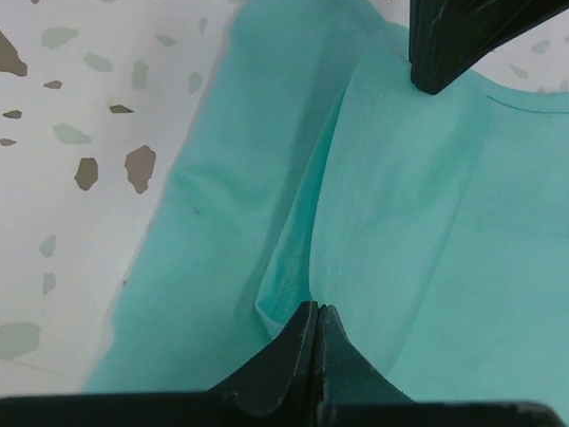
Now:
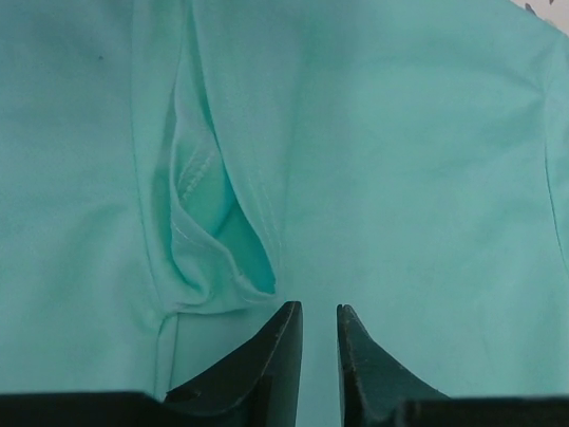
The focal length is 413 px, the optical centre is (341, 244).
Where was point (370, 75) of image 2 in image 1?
[545, 243]
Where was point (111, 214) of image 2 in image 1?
hidden
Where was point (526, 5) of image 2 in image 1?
out of view
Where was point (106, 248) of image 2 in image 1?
hidden
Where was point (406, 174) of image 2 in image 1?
[560, 339]
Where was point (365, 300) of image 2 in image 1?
out of view
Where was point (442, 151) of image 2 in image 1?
out of view
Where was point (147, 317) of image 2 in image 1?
out of view
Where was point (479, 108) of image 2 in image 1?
out of view
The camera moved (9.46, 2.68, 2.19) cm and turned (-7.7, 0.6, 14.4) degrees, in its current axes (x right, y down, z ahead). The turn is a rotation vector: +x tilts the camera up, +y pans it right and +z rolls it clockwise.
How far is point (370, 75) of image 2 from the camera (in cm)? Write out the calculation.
In image 1: (545, 243)
Lens distortion: small
Corrected for the turn = (545, 243) rotated by (7.7, -0.6, -14.4) degrees = (530, 137)
Disparity in x = 530 − 370 = 160 px
Pixels from centre = 530 − 341 = 189 px
Depth = (focal length × move right − pixels from centre × move ahead) / disparity = (413 × 9.46 − 189 × 2.19) / 160 = (3906.98 − 413.91) / 160 = 3493.07 / 160 = 21.8 cm
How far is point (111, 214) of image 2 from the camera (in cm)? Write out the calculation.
In image 1: hidden, so can't triangulate
Depth ≈ 17.3 cm
